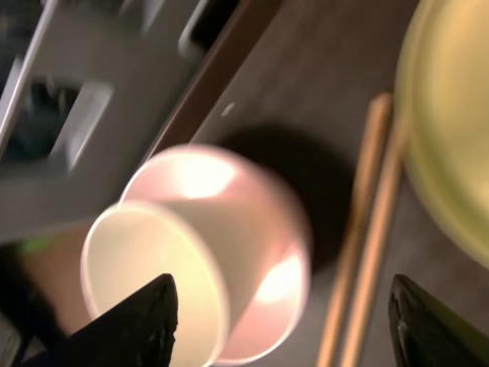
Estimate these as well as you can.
Input: i'm wondering: would 1.6in forward leave the fingertips short of the yellow plate @ [487, 46]?
Output: yep
Input: Which horizontal direction should the yellow plate @ [487, 46] be moved so that it is in the centre of the image, not off to one side?
Output: left
Input: Which vertical direction in the image takes the gripper away from the yellow plate @ [487, 46], down or up?
Output: down
